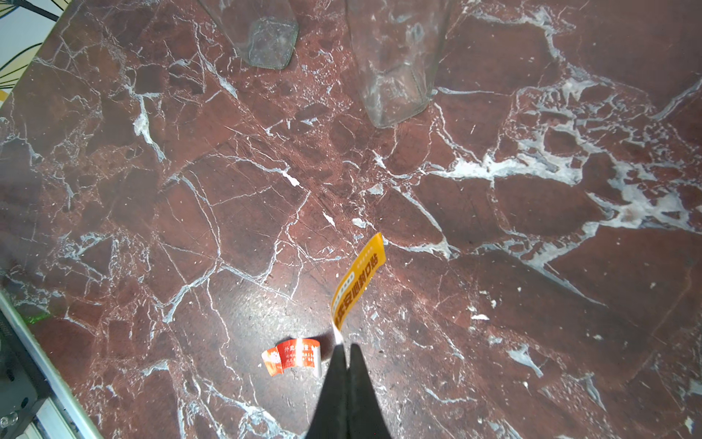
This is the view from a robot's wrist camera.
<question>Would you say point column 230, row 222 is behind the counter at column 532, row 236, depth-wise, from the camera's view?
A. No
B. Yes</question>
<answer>B. Yes</answer>
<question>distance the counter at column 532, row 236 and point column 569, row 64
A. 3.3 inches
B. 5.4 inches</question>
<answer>B. 5.4 inches</answer>
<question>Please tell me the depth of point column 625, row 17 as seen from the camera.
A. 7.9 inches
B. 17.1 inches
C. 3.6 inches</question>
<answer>A. 7.9 inches</answer>
